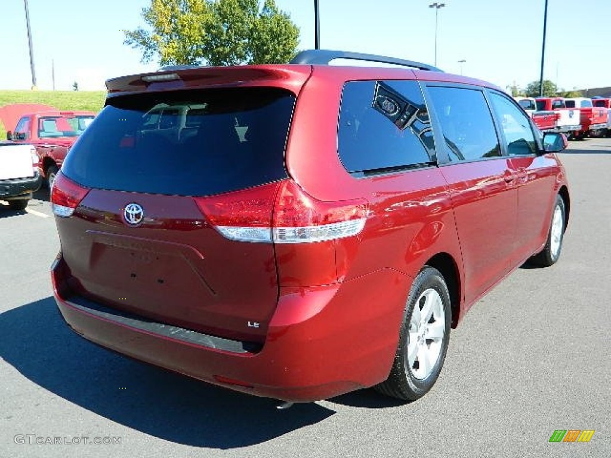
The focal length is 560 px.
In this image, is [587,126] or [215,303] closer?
[215,303]

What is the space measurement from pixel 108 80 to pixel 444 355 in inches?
102

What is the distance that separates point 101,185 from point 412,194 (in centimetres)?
162

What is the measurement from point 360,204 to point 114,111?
5.20 feet

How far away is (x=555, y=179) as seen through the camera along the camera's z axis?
5.38m

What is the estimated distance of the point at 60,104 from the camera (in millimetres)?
49156

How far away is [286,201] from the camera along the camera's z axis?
2.35 meters

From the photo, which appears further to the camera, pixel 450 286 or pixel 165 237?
pixel 450 286

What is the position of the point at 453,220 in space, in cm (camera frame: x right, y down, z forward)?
(88, -5, 331)

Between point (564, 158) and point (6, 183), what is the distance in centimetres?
1751

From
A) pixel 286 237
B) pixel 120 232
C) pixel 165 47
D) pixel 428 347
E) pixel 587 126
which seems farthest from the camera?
pixel 165 47

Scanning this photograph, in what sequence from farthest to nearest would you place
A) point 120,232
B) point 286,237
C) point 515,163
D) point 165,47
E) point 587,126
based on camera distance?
point 165,47 > point 587,126 > point 515,163 > point 120,232 > point 286,237

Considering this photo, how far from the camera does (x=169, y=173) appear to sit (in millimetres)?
2648

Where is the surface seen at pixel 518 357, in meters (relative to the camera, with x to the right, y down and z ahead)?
(1.43, 0.87, 3.75)

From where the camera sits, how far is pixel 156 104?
2.95 metres

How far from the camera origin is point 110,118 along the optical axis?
3.17m

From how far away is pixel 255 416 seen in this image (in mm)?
3088

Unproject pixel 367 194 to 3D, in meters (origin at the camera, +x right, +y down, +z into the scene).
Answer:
(0.29, -0.16, 2.62)

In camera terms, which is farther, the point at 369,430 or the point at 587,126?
the point at 587,126

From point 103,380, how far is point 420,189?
7.52 feet

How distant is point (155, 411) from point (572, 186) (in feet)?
36.9

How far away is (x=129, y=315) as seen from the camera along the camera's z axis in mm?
2877

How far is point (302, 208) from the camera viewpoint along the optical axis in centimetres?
235
